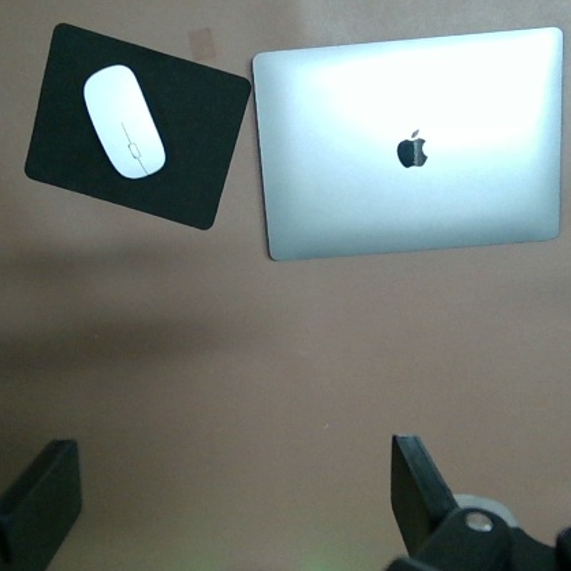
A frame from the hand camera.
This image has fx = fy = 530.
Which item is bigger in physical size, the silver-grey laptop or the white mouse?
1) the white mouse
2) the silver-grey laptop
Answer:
2)
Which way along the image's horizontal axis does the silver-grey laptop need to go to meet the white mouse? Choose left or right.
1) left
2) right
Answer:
1)
